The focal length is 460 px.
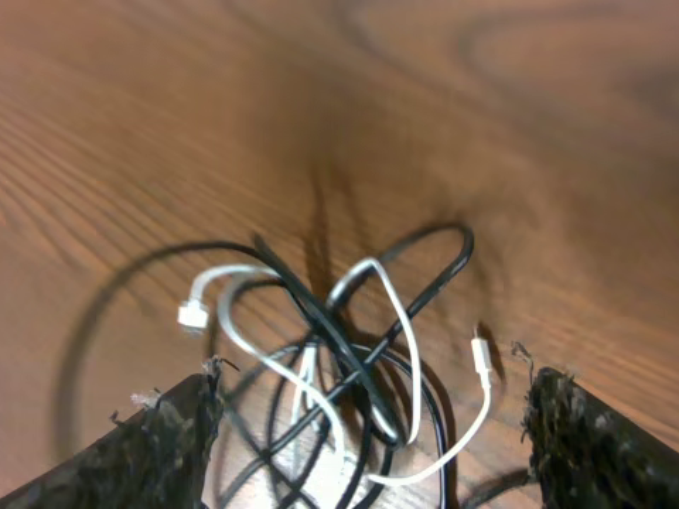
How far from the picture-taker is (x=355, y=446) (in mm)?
260

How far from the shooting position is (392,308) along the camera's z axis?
0.265 m

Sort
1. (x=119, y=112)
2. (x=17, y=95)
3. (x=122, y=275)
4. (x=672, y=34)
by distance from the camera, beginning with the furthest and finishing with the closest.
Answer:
(x=17, y=95), (x=119, y=112), (x=122, y=275), (x=672, y=34)

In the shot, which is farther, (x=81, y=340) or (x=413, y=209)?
(x=81, y=340)

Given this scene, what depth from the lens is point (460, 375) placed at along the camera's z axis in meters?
0.246

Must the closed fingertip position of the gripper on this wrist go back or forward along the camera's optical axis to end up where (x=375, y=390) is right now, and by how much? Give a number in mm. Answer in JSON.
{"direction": "forward", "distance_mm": 155}

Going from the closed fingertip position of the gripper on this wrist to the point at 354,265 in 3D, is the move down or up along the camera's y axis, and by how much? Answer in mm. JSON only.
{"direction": "up", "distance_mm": 28}

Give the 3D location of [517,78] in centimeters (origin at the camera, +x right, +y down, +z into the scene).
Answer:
(10.4, -10.3, 26.1)

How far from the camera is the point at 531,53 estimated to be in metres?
0.260

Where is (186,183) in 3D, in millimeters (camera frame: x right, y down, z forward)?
(-109, -51, 335)

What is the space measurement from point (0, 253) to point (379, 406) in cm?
34.4

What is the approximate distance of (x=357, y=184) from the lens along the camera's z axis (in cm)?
28.6

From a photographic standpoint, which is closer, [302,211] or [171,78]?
[302,211]

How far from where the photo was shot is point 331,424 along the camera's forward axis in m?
0.264

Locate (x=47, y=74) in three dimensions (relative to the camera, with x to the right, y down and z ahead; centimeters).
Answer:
(-25.3, -15.7, 40.8)

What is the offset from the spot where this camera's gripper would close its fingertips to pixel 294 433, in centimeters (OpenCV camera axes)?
(-3.1, 7.1, 17.7)

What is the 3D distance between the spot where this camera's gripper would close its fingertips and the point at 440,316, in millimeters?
168

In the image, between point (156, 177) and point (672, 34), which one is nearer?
point (672, 34)

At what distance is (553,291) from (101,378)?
0.305 m

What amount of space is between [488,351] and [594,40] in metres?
0.184

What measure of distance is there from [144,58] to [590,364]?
38.0 centimetres

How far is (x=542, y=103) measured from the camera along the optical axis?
9.96 inches

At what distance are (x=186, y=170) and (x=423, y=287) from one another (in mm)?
193

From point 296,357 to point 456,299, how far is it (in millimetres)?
102

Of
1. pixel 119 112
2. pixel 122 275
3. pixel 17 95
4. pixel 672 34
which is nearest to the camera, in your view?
pixel 672 34

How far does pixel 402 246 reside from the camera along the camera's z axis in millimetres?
269

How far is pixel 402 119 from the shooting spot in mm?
282
